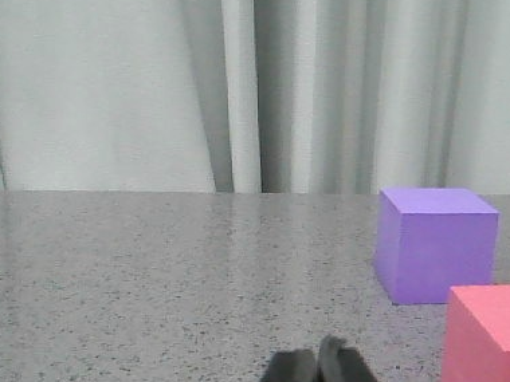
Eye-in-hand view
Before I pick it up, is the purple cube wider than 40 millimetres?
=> yep
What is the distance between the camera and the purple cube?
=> 393 millimetres
